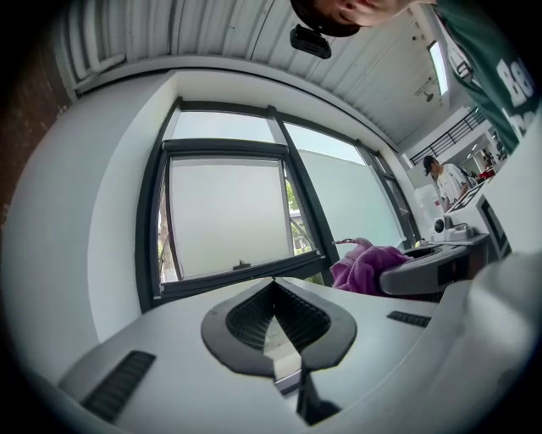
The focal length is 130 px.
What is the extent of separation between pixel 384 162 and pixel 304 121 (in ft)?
7.255

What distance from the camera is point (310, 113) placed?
1.289m

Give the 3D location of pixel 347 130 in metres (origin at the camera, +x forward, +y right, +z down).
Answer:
(1.645, 1.197, -1.354)

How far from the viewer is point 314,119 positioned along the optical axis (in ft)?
4.588

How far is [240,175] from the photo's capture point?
84.7 centimetres

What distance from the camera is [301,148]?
3.838ft

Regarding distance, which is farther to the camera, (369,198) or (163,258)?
(369,198)

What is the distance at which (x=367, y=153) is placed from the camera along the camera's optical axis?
177.0 centimetres

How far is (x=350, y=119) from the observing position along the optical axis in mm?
1425

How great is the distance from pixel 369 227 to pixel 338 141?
1.346m

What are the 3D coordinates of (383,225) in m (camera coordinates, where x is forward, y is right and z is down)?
(1.284, 1.363, 0.115)

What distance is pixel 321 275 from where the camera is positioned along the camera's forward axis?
73.3 cm

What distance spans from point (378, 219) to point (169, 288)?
6.329ft

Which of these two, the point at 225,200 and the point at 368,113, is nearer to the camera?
the point at 225,200

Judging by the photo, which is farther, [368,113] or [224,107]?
[368,113]

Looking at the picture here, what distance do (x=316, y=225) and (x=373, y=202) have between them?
3.971 feet

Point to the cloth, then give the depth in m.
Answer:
(367, 265), 0.099 m

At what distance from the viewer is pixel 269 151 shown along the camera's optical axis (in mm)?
833
